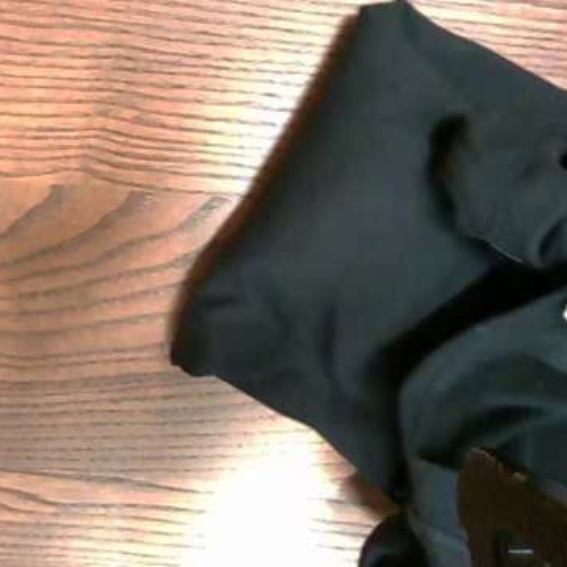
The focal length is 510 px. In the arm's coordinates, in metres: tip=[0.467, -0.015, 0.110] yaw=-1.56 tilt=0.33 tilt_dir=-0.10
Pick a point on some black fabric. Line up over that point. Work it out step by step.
Black fabric: at (473, 199)
Where the gripper would land: (207, 333)
Gap right in the image: about 0.097 m
Gap up in the image: about 0.054 m
Image right, in the arm's axes = (cos(yaw), sin(yaw)) = (cos(-1.56), sin(-1.56)) = (0.011, -1.000)
Image up, in the arm's axes = (-sin(yaw), cos(yaw)) = (1.000, 0.011)
Move = gap right * image right + gap up * image up = 0.097 * (0.011, -1.000) + 0.054 * (1.000, 0.011) = (0.055, -0.096) m
New position = tip + move = (0.467, -0.015) + (0.055, -0.096) = (0.522, -0.111) m
Distance to move = sqrt(0.055^2 + (-0.096)^2) = 0.111 m
Lined up before the move (within 0.02 m)? 0.111 >= 0.02, so no
